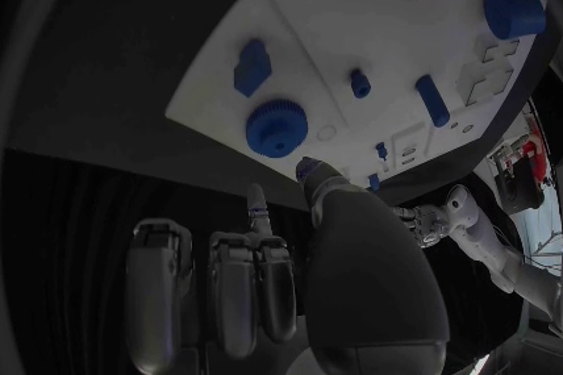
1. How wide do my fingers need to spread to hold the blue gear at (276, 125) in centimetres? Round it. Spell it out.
Six centimetres
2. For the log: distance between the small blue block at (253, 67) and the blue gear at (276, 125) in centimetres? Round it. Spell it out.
Seven centimetres
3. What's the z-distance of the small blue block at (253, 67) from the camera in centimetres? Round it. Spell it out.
Nine centimetres
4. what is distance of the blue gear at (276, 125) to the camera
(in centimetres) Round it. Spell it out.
Fifteen centimetres
